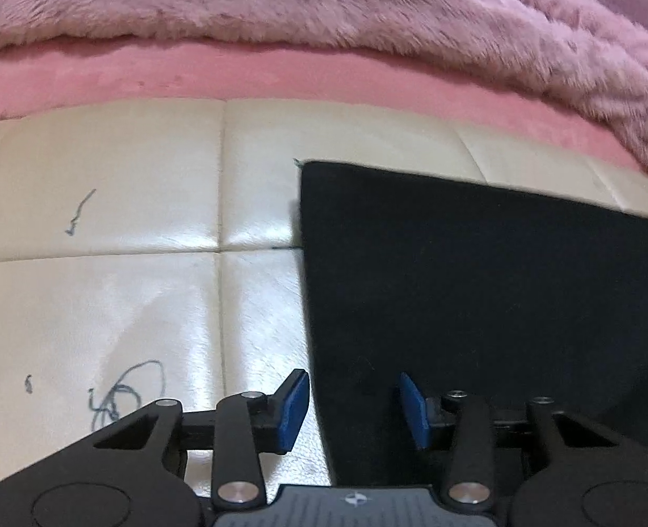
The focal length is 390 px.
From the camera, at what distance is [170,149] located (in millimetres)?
246

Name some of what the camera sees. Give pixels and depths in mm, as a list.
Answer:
- black pants (501, 291): 191 mm
- cream cushion (89, 275): 182 mm
- blanket (300, 11): 306 mm

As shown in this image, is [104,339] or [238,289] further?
[238,289]

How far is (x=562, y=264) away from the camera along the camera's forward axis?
205mm

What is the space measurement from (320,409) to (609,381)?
0.527 ft

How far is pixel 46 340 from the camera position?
0.157 meters

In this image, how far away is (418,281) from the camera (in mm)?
186

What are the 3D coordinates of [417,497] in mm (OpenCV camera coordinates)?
(15, 40, 57)

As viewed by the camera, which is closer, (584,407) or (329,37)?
(584,407)

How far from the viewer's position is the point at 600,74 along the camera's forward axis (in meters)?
0.387

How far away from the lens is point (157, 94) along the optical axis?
29.2 centimetres

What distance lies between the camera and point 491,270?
196mm

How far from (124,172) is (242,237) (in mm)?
97

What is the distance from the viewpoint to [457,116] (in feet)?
1.152

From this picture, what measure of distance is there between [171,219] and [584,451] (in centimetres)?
21.7

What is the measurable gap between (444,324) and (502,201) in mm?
101

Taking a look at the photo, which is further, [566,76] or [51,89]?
[566,76]

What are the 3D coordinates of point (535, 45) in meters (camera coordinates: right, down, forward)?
(0.245, -0.267, 0.367)
